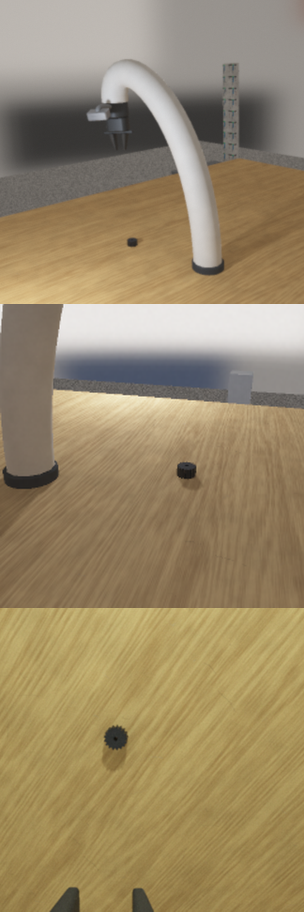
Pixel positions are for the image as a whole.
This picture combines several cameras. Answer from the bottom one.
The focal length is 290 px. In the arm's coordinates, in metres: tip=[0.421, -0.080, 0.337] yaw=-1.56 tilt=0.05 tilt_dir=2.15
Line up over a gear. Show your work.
Gear: at (115, 740)
Spot straight below the gripper: (133, 742)
Offset right in the picture ≈ -0.024 m
Offset up in the picture ≈ 0.005 m
Picture right, in the arm's axes = (cos(yaw), sin(yaw)) = (cos(-1.56), sin(-1.56)) = (0.011, -1.000)
Picture up, in the arm's axes = (-sin(yaw), cos(yaw)) = (1.000, 0.011)
Move = offset right * picture right + offset up * picture up = -0.024 * (0.011, -1.000) + 0.005 * (1.000, 0.011) = (0.005, 0.024) m
New position = tip + move = (0.421, -0.080) + (0.005, 0.024) = (0.426, -0.056) m
Distance to move = sqrt(0.005^2 + 0.024^2) = 0.025 m
Lined up to begin with (within 0.02 m)? 0.025 >= 0.02, so no
